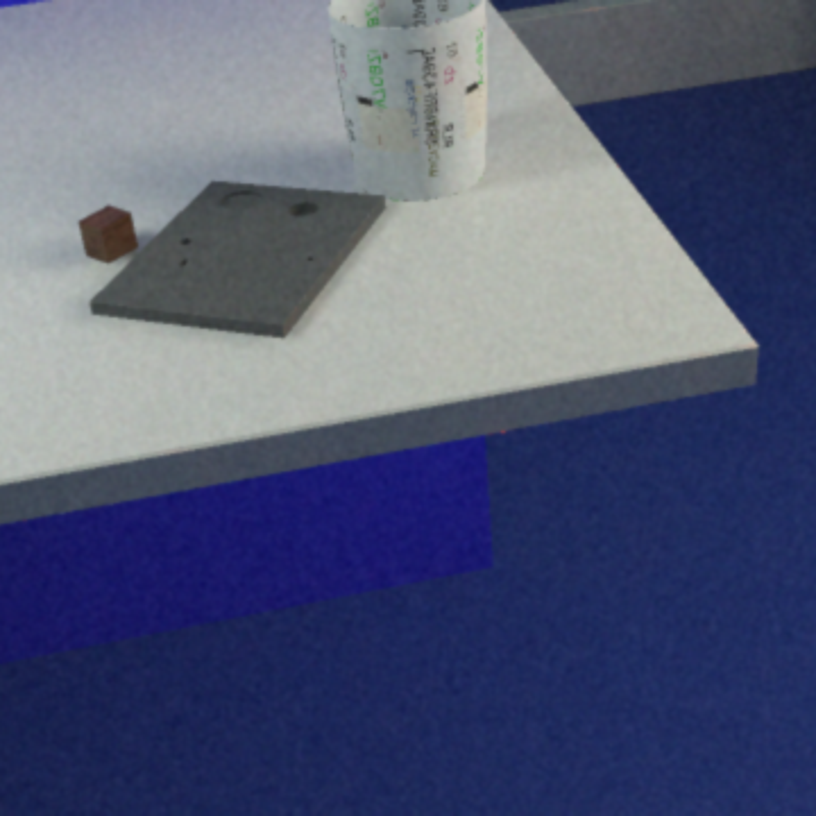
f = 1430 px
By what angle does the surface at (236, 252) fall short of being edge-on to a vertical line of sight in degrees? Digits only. 90
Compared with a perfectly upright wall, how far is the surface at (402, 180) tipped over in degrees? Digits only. 5
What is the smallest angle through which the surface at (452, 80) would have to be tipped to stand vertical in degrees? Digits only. 2
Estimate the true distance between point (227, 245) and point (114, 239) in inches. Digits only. 3
